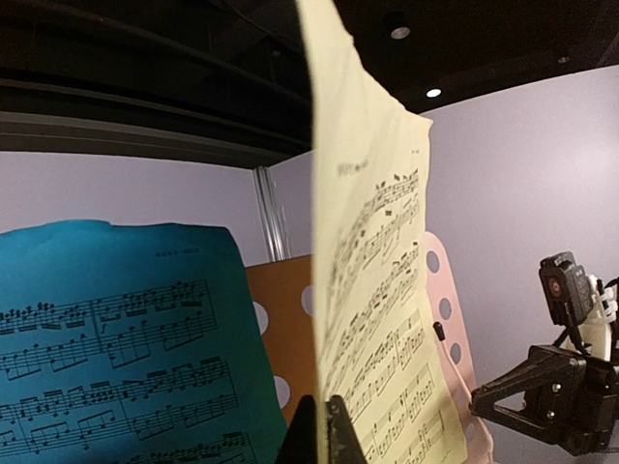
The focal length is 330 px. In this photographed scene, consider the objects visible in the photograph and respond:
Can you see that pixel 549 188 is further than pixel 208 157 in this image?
No

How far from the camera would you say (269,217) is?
824mm

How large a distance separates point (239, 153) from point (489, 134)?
2.843 m

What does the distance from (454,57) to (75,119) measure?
3.215 metres

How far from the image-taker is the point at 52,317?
108mm

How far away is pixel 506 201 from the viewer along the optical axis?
0.558 m

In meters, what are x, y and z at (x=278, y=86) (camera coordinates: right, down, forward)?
(-0.361, -1.410, 2.723)

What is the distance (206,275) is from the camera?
0.154 meters

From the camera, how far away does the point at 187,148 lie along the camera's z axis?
2.654 m

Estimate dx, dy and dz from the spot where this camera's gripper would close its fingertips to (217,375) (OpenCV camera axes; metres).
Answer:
(-0.050, 0.012, 0.051)

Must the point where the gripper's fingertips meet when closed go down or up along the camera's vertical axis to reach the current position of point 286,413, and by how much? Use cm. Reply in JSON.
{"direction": "down", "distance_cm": 3.9}

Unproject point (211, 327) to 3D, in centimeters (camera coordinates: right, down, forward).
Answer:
(-5.2, 4.1, 14.9)

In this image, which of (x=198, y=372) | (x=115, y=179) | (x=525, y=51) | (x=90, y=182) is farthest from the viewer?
(x=525, y=51)

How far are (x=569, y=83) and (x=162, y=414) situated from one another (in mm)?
766

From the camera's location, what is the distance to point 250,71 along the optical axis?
96.23 inches

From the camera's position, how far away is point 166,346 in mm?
135

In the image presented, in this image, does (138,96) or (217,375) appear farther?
(138,96)

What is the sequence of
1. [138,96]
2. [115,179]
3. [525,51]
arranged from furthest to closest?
[525,51]
[138,96]
[115,179]

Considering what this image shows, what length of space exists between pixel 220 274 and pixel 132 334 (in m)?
0.053

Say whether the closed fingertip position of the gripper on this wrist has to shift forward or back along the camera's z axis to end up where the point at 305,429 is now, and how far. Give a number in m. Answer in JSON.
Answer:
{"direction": "back", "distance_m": 0.021}

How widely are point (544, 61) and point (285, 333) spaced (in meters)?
3.572

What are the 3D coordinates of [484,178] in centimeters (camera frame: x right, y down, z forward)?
(32.5, -12.4, 57.5)

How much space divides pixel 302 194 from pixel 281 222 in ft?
0.313

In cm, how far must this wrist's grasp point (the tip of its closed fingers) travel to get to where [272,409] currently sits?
7.4

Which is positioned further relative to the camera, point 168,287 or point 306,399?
point 168,287

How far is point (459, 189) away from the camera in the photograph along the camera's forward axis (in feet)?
1.974

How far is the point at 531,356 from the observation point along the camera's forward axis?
8.30 inches
